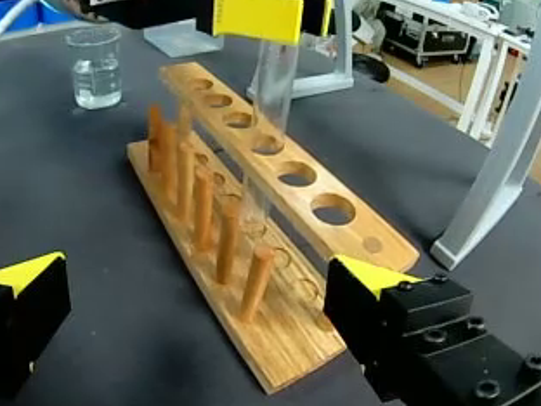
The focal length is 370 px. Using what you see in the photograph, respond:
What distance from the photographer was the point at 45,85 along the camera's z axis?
1.334 feet

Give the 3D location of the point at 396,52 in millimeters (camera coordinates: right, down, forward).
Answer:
(1249, -1344, 3134)

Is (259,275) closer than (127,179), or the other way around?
(259,275)

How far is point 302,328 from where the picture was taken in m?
0.202

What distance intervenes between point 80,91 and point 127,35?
29.4 cm

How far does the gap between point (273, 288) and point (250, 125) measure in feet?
0.342

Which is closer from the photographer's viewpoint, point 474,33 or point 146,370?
point 146,370

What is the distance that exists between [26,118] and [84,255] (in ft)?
0.750

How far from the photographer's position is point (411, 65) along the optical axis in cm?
302.9

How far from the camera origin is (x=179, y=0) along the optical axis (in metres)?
0.160

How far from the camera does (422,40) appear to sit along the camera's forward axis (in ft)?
9.040

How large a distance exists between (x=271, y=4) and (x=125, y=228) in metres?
0.191

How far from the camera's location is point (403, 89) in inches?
101.36

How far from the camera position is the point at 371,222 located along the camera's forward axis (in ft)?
0.557

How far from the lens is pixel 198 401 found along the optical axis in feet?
0.569

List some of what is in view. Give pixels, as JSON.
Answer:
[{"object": "beaker", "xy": [97, 63]}]

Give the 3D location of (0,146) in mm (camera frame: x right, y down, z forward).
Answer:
(-274, -47, 299)

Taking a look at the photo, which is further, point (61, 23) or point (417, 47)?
point (417, 47)
